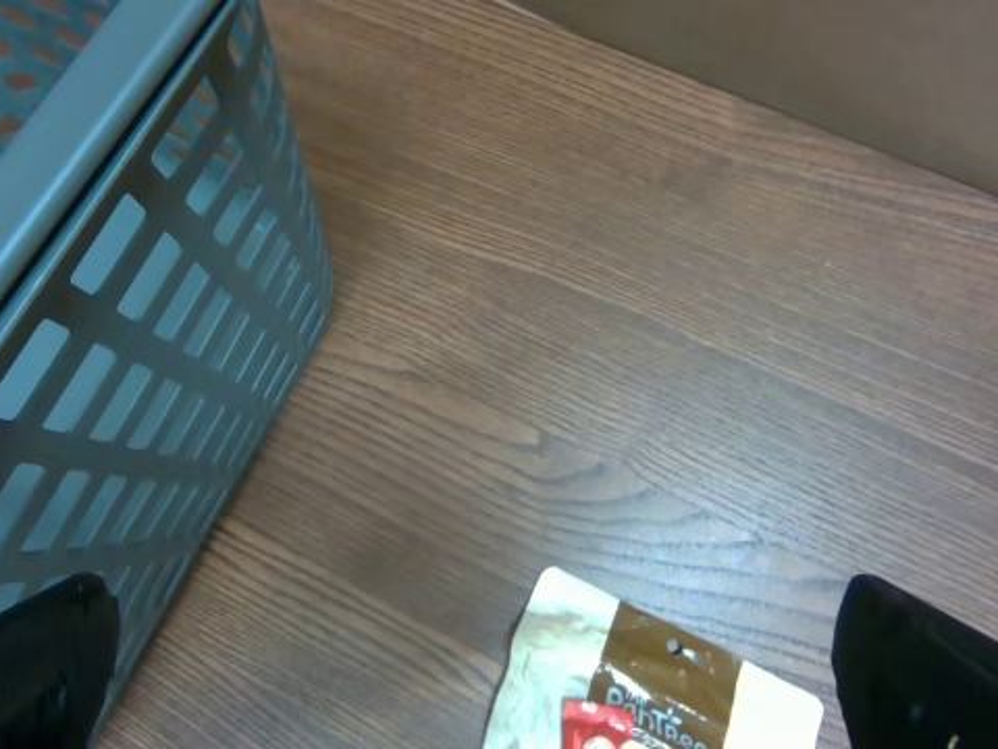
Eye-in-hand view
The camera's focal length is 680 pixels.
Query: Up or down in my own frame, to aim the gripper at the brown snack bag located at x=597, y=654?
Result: down
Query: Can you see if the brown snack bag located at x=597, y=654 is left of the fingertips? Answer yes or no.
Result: no
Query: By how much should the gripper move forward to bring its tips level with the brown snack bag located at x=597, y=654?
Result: roughly 17.7cm
